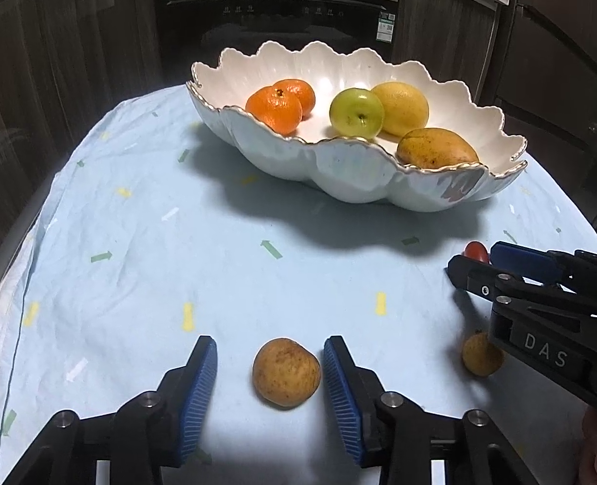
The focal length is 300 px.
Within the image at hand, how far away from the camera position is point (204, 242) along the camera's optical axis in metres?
0.17

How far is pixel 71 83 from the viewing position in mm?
308

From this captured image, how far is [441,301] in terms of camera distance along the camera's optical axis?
15.3 cm

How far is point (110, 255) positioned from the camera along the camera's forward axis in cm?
15.0

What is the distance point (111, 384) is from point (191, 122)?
250mm

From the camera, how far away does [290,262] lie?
0.16 meters

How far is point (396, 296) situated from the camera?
0.15 metres

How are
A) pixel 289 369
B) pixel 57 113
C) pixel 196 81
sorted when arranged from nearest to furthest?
pixel 289 369 → pixel 196 81 → pixel 57 113

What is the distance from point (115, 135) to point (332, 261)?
0.813ft

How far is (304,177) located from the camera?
0.559 feet

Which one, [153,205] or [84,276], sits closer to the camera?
[84,276]

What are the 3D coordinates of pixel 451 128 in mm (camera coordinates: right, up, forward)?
(164, 123, 274)

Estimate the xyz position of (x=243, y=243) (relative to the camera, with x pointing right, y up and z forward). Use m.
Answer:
(-0.031, 0.000, 0.168)

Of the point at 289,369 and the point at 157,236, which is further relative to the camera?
the point at 157,236

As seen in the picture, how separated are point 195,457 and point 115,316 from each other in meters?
0.08

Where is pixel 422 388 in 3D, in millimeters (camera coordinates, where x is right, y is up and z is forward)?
(58, -65, 116)

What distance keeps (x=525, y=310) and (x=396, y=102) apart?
0.21 meters

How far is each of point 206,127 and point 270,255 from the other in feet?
0.55

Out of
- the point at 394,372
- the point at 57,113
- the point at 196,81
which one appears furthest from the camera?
the point at 57,113

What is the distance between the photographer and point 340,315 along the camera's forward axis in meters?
0.14

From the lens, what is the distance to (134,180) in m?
0.20

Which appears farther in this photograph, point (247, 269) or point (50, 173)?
point (50, 173)

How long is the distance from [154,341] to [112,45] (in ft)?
1.98
